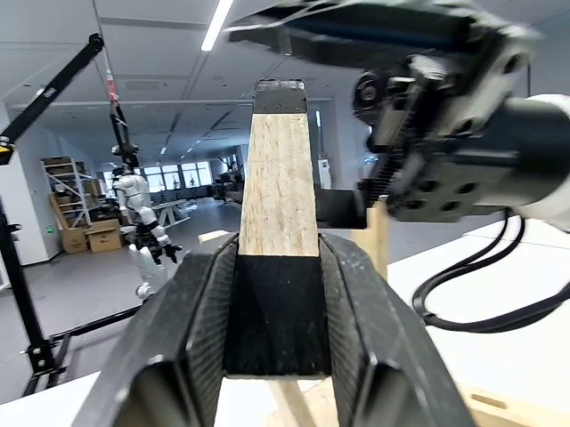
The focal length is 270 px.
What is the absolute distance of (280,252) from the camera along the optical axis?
91 mm

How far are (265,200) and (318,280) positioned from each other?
0.125ft

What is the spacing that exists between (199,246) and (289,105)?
83mm

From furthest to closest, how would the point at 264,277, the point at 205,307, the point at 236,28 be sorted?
the point at 236,28, the point at 264,277, the point at 205,307

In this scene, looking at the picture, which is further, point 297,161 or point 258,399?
point 258,399

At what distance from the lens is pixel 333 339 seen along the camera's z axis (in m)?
0.071

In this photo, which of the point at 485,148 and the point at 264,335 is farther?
the point at 485,148

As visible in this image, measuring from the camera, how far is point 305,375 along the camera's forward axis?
0.241ft

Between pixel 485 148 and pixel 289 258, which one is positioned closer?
pixel 289 258

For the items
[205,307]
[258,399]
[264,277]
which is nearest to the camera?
[205,307]

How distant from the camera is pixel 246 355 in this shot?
7.4 cm

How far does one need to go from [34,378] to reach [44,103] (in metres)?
1.339

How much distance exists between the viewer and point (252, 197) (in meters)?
0.105

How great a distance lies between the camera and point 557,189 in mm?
149

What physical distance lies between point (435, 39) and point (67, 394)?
56.6 centimetres

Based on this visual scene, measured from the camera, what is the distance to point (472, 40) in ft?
0.353

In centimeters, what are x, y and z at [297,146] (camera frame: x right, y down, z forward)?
(0.5, -3.6, 11.9)

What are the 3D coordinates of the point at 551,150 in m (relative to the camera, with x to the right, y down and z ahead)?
(0.138, -0.040, 0.139)

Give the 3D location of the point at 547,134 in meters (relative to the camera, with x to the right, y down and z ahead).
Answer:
(0.135, -0.048, 0.138)

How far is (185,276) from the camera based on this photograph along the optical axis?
0.063m

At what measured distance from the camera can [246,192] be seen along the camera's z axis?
107mm

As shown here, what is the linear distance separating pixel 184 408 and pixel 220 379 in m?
0.014
